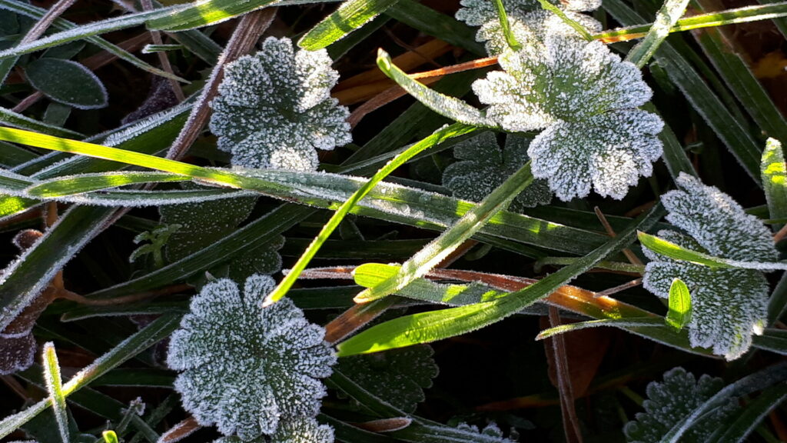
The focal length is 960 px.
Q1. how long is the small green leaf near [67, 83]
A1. 0.7 inches

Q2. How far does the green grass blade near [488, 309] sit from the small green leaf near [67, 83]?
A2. 3.7 inches

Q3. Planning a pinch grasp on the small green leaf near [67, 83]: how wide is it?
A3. 0.3 inches

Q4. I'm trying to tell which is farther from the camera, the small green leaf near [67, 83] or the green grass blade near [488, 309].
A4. the small green leaf

